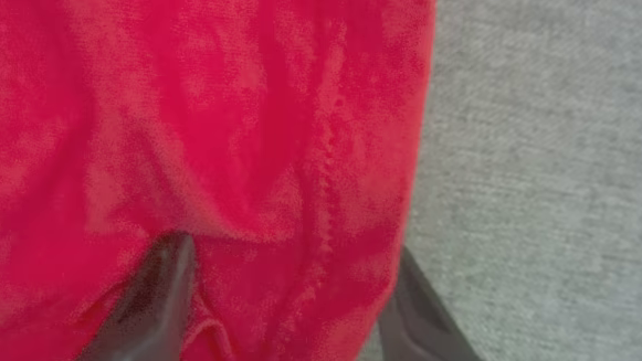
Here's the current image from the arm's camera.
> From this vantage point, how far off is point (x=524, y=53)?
96 millimetres
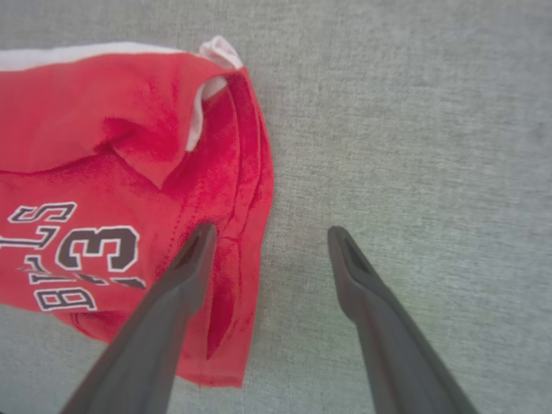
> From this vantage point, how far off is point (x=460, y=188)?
105 millimetres
